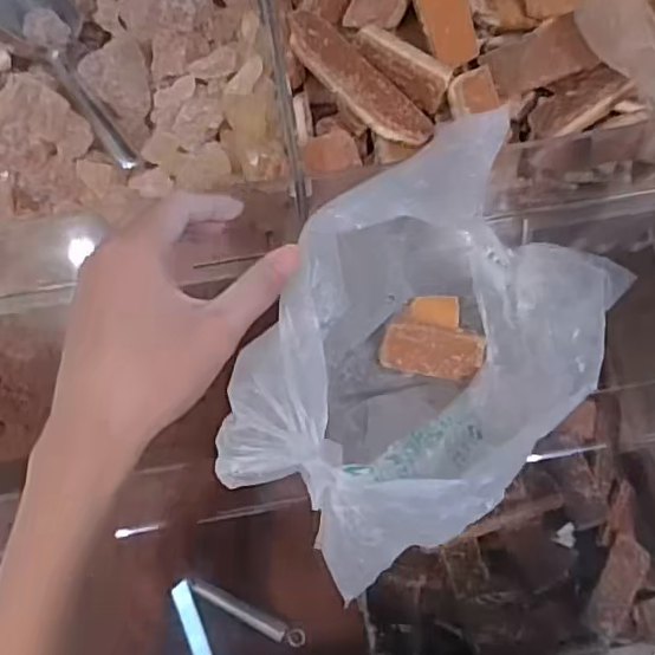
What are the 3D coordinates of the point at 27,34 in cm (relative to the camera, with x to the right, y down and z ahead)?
(-21.4, -20.9, 48.9)

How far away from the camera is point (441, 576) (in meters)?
0.613

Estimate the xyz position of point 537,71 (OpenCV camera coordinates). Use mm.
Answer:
(157, -192, 512)

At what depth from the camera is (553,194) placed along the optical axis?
0.569m

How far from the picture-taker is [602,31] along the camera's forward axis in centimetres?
45.8

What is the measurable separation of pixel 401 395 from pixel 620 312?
36.1cm

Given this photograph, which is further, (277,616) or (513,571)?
(513,571)

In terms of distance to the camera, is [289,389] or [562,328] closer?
[289,389]

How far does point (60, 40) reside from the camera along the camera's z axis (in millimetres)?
504

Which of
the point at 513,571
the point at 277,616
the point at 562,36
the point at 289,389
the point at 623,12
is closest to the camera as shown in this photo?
the point at 289,389

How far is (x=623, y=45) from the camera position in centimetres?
45.1

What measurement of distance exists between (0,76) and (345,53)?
25.4cm

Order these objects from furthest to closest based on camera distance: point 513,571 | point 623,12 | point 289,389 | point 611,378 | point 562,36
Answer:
1. point 611,378
2. point 513,571
3. point 562,36
4. point 623,12
5. point 289,389

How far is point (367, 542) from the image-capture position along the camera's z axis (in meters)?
0.406

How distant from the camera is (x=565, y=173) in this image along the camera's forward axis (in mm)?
540

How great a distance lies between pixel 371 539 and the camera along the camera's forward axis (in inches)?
16.02

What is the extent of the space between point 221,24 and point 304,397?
316 mm

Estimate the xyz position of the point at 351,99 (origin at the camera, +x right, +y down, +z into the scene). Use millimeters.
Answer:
(18, -167, 503)

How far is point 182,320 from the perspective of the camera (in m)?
0.314

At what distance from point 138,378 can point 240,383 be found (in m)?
0.116

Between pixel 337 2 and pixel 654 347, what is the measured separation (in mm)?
481

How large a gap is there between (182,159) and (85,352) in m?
0.230
